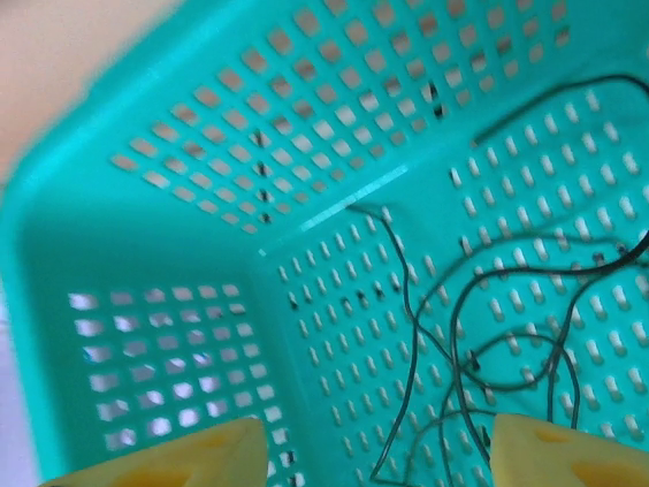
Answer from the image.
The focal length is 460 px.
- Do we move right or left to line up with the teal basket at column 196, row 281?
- The answer is left.
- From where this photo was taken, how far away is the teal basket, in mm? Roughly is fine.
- It's 211mm away.
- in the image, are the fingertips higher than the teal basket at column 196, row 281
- No.
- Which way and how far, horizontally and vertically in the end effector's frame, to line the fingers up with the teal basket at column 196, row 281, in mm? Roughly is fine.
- The gripper should go 82mm left and 26mm down.
